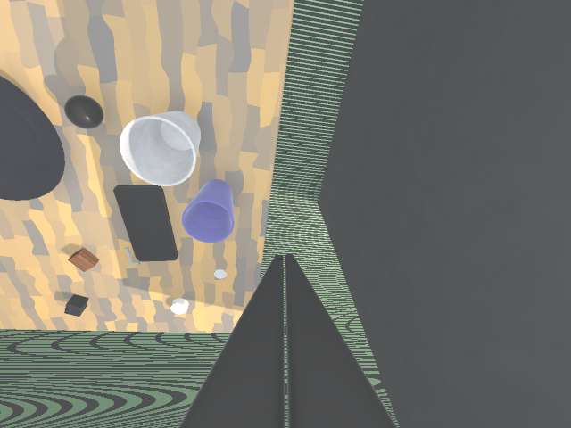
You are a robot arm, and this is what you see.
**The phone @ (146, 221) is how far from the camera in cm?**
The scene depth at the phone @ (146, 221) is 46.7 cm.

**What's the distance between the block @ (83, 259) and the spot at (452, 353) in cm?**
The 3D distance between the block @ (83, 259) and the spot at (452, 353) comes to 64.8 cm.

**Estimate how far from the lens the hex key @ (130, 258) is. Measure in cm.**
The hex key @ (130, 258) lies at roughly 50.8 cm from the camera.

**Kindly provide the distance between the ball @ (84, 111) and the phone @ (146, 221). Measure in cm.**
As the crow flies, the ball @ (84, 111) to the phone @ (146, 221) is 19.1 cm.

